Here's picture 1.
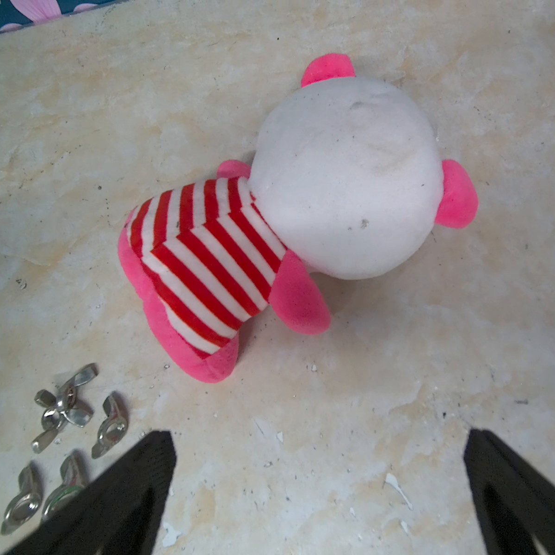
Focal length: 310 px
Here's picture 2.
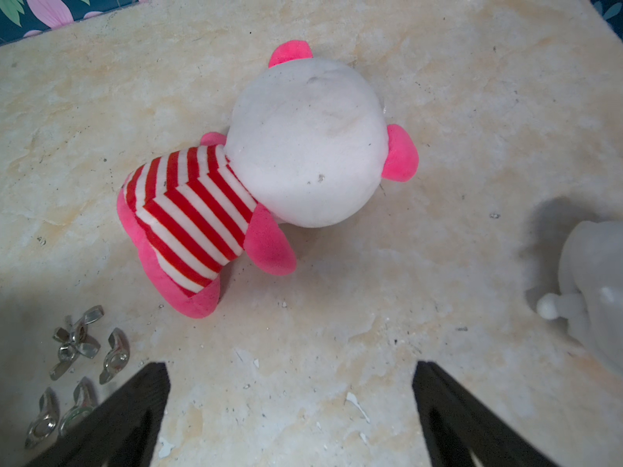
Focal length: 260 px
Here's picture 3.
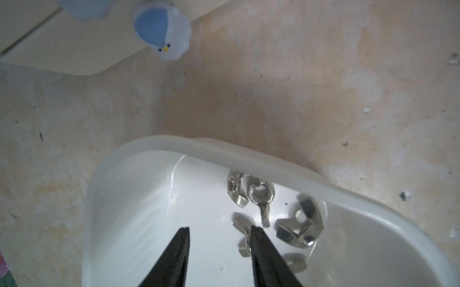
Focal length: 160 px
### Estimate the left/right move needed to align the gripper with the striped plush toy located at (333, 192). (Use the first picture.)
Roughly 1.1 cm to the right for the striped plush toy located at (333, 192).

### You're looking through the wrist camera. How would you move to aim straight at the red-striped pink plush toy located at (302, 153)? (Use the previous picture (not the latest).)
Translate 1.0 cm to the right and 5.7 cm up.

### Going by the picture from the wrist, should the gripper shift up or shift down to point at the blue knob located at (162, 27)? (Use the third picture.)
Nudge it up.

